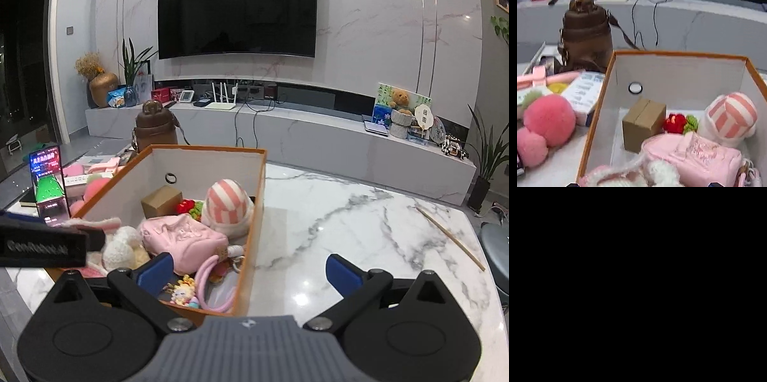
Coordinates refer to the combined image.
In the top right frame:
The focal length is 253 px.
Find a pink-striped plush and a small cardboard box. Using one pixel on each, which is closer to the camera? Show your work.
Pink-striped plush: at (732, 118), depth ≈ 28.7 cm
Small cardboard box: at (644, 125), depth ≈ 32.8 cm
Comparison: 28.7 < 32.8
Closer: pink-striped plush
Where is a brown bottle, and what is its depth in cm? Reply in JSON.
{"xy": [585, 37], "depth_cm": 47.6}
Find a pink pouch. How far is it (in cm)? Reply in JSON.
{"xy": [692, 159], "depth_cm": 27.4}
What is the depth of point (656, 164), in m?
0.23
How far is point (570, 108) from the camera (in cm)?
37.8
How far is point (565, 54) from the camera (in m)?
0.50
